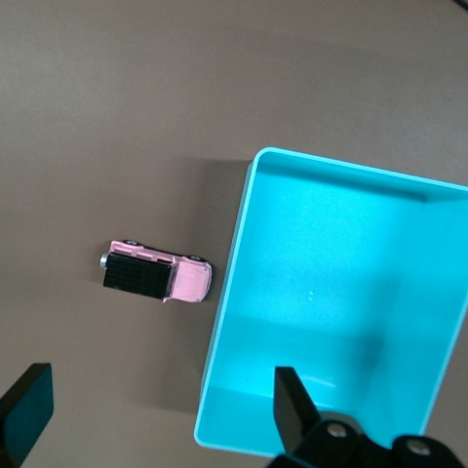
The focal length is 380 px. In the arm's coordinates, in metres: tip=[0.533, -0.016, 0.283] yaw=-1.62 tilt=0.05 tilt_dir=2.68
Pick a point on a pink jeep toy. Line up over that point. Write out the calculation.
Pink jeep toy: pixel (137, 268)
Going straight down, the gripper lands at: (183, 256)
Offset right in the picture ≈ -0.047 m
Offset up in the picture ≈ -0.010 m
Picture right, in the arm's axes = (cos(yaw), sin(yaw)) = (cos(-1.62), sin(-1.62)) = (-0.049, -0.999)
Picture up, in the arm's axes = (-sin(yaw), cos(yaw)) = (0.999, -0.049)
Move = offset right · picture right + offset up · picture up = -0.047 · (-0.049, -0.999) + (-0.010) · (0.999, -0.049) = (-0.008, 0.047) m
Target = tip + move = (0.533, -0.016) + (-0.008, 0.047) = (0.525, 0.031) m
Distance to move = √((-0.008)² + 0.047²) = 0.048 m
Lined up to begin with (within 0.02 m)? 0.048 ≥ 0.02, so no
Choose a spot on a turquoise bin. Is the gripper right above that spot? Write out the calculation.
Turquoise bin: pixel (355, 260)
Going straight down, the gripper lands at: (183, 256)
Offset right in the picture ≈ 0.189 m
Offset up in the picture ≈ -0.010 m
Picture right, in the arm's axes = (cos(yaw), sin(yaw)) = (cos(-1.62), sin(-1.62)) = (-0.049, -0.999)
Picture up, in the arm's axes = (-sin(yaw), cos(yaw)) = (0.999, -0.049)
Move = offset right · picture right + offset up · picture up = 0.189 · (-0.049, -0.999) + (-0.010) · (0.999, -0.049) = (-0.019, -0.188) m
Target = tip + move = (0.533, -0.016) + (-0.019, -0.188) = (0.514, -0.204) m
Distance to move = √((-0.019)² + (-0.188)²) = 0.189 m
Lined up (within 0.02 m)? 0.189 ≥ 0.02, so no
